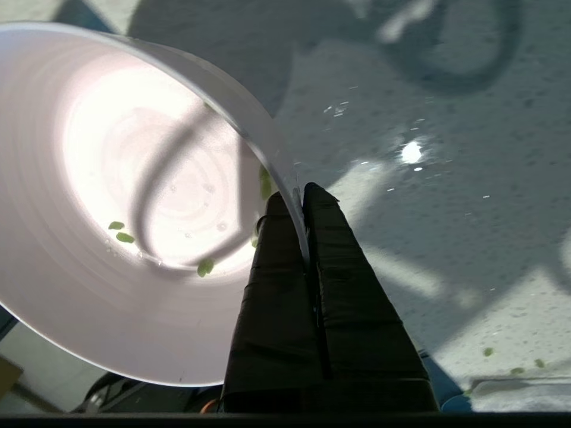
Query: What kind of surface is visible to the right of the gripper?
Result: A pale, speckled surface
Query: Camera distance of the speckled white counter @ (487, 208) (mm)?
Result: 188 mm
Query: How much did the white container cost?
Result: Can't tell from the photo
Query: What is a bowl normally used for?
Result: It is normally used for holding food or liquids.
